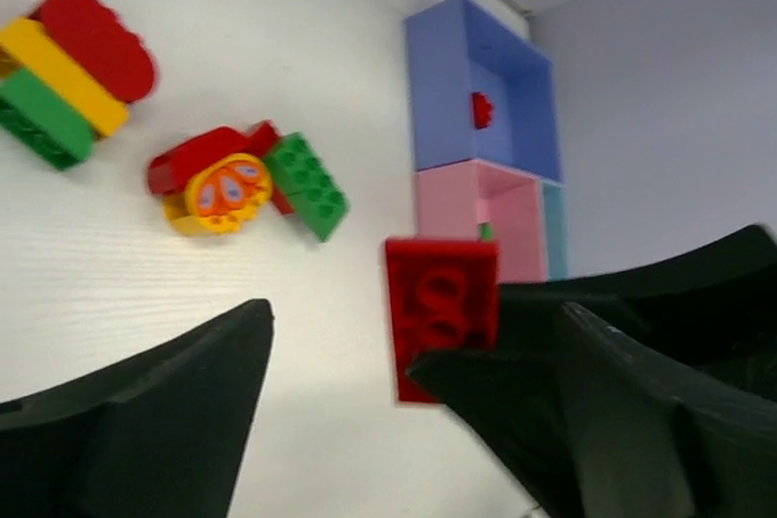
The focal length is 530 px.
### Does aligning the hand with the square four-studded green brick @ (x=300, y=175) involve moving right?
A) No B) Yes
A

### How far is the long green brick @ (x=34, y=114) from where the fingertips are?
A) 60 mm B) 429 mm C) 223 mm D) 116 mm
C

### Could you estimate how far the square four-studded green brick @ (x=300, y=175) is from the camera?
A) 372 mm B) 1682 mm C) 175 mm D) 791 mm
A

